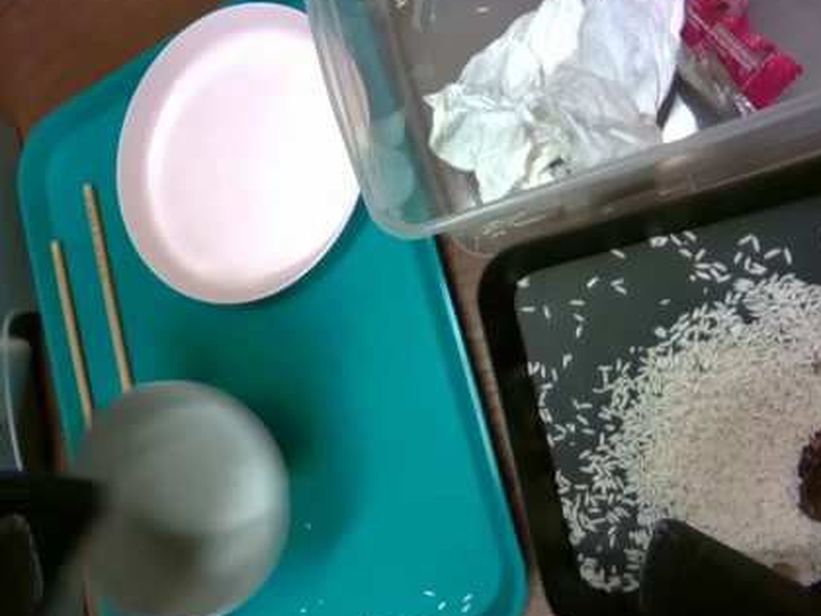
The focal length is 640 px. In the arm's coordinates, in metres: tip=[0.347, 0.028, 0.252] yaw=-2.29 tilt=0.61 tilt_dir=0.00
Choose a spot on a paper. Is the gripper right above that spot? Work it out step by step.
Paper: pixel (548, 108)
Where the gripper would land: (546, 396)
Gap right in the image ≈ 0.005 m
Gap up in the image ≈ 0.136 m
Image right, in the arm's axes = (cos(yaw), sin(yaw)) = (cos(-2.29), sin(-2.29)) = (-0.659, -0.752)
Image up, in the arm's axes = (-sin(yaw), cos(yaw)) = (0.752, -0.659)
Move = gap right × image right + gap up × image up = 0.005 × (-0.659, -0.752) + 0.136 × (0.752, -0.659) = (0.099, -0.093) m
New position = tip + move = (0.347, 0.028) + (0.099, -0.093) = (0.446, -0.065) m
Length of the move = √(0.099² + (-0.093)²) = 0.136 m
Lined up (within 0.02 m)? 0.136 ≥ 0.02, so no
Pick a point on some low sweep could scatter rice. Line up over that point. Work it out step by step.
Low sweep could scatter rice: pixel (696, 421)
Where the gripper would land: (546, 396)
Gap right in the image ≈ 0.067 m
Gap up in the image ≈ -0.008 m
Image right, in the arm's axes = (cos(yaw), sin(yaw)) = (cos(-2.29), sin(-2.29)) = (-0.659, -0.752)
Image up, in the arm's axes = (-sin(yaw), cos(yaw)) = (0.752, -0.659)
Move = gap right × image right + gap up × image up = 0.067 × (-0.659, -0.752) + (-0.008) × (0.752, -0.659) = (-0.050, -0.045) m
New position = tip + move = (0.347, 0.028) + (-0.050, -0.045) = (0.297, -0.017) m
Length of the move = √((-0.050)² + (-0.045)²) = 0.067 m
Lined up already (within 0.02 m)? 0.067 ≥ 0.02, so no
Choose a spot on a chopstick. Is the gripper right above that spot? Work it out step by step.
Chopstick: pixel (88, 188)
Where the gripper would land: (546, 396)
Gap right in the image ≈ -0.325 m
Gap up in the image ≈ 0.138 m
Image right, in the arm's axes = (cos(yaw), sin(yaw)) = (cos(-2.29), sin(-2.29)) = (-0.659, -0.752)
Image up, in the arm's axes = (-sin(yaw), cos(yaw)) = (0.752, -0.659)
Move = gap right × image right + gap up × image up = -0.325 × (-0.659, -0.752) + 0.138 × (0.752, -0.659) = (0.318, 0.153) m
New position = tip + move = (0.347, 0.028) + (0.318, 0.153) = (0.665, 0.181) m
Length of the move = √(0.318² + 0.153²) = 0.353 m
Lined up (within 0.02 m)? 0.353 ≥ 0.02, so no
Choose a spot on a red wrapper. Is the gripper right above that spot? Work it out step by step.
Red wrapper: pixel (718, 32)
Where the gripper would land: (546, 396)
Gap right in the image ≈ 0.073 m
Gap up in the image ≈ 0.157 m
Image right, in the arm's axes = (cos(yaw), sin(yaw)) = (cos(-2.29), sin(-2.29)) = (-0.659, -0.752)
Image up, in the arm's axes = (-sin(yaw), cos(yaw)) = (0.752, -0.659)
Move = gap right × image right + gap up × image up = 0.073 × (-0.659, -0.752) + 0.157 × (0.752, -0.659) = (0.070, -0.158) m
New position = tip + move = (0.347, 0.028) + (0.070, -0.158) = (0.417, -0.130) m
Length of the move = √(0.070² + (-0.158)²) = 0.173 m
Lined up (within 0.02 m)? 0.173 ≥ 0.02, so no
